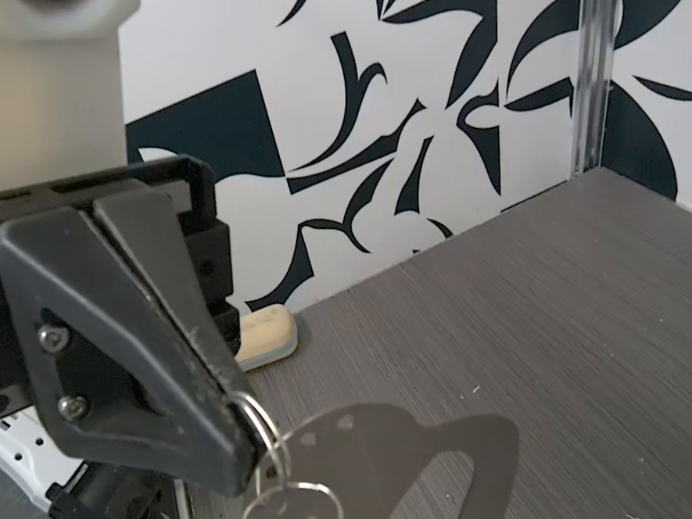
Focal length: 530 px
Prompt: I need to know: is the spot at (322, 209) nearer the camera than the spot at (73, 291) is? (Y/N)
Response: N.

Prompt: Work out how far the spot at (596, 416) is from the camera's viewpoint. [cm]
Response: ~52.6 cm.

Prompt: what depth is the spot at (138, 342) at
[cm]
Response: ~11.2 cm.

